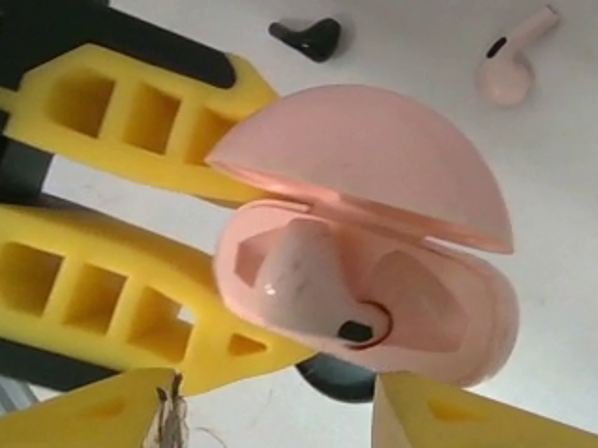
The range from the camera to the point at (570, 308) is 9 inches.
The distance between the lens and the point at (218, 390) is 12 inches.
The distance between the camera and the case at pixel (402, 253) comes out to 4 inches.
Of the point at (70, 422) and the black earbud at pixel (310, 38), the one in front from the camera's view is the point at (70, 422).
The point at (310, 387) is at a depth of 11 inches.
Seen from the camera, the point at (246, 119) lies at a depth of 4 inches.
